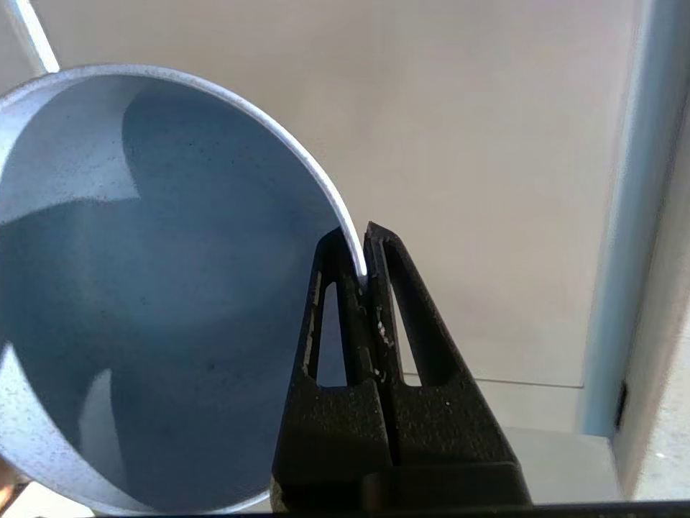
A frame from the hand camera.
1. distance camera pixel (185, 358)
roughly 174 mm
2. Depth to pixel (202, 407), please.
roughly 167 mm
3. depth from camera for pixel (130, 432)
roughly 157 mm
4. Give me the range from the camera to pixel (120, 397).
roughly 162 mm
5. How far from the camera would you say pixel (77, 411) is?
roughly 153 mm
